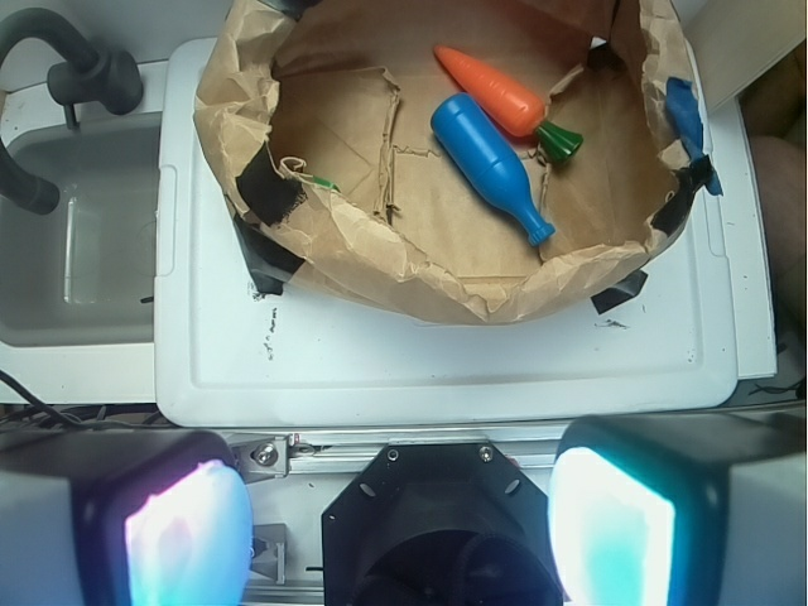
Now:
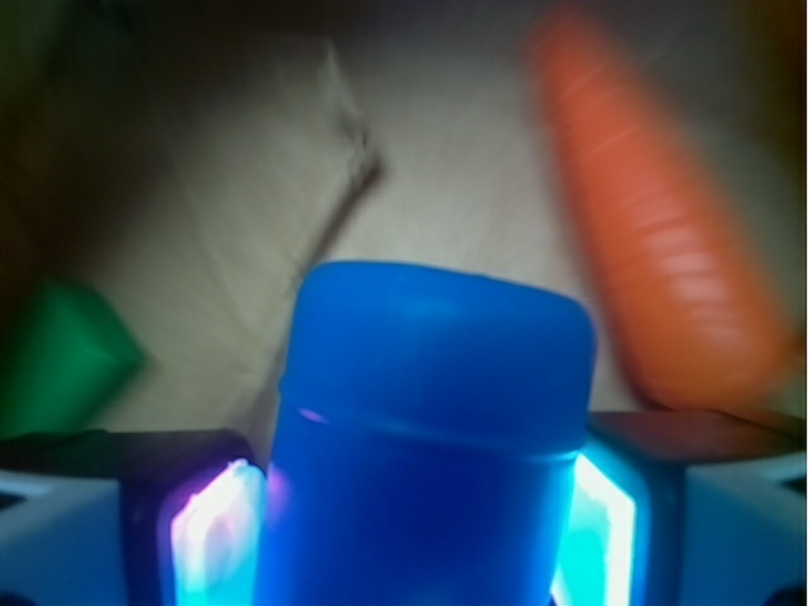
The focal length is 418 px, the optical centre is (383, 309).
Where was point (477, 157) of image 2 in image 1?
[431, 81]
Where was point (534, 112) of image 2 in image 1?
[444, 60]
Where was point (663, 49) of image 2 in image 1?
[479, 25]
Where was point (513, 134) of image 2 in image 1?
[440, 70]
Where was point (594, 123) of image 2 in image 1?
[465, 56]
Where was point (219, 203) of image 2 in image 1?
[342, 126]
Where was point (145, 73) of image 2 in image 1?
[288, 87]
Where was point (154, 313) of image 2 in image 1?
[331, 174]
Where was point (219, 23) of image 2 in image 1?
[315, 59]
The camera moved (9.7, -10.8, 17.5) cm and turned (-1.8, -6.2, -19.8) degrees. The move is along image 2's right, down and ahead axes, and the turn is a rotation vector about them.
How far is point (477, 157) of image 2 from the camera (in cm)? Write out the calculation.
Match in image 1: (431, 81)
Lens distortion: small
Corrected for the turn = (431, 81) rotated by (1.8, 6.2, 19.8) degrees = (559, 96)
Parallax in x = 559 − 477 = 82 px
Pixels from centre = 559 − 383 = 176 px
Depth = (focal length × move right − pixels from centre × move ahead) ÷ parallax = (418 × 9.7 − 176 × 17.5) ÷ 82 = (4054.6 − 3080) ÷ 82 = 974.6 ÷ 82 = 11.9 cm
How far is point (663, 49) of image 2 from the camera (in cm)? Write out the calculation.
Match in image 1: (479, 25)
Lens distortion: too large to triangulate
Estimated depth ≈ 9.1 cm
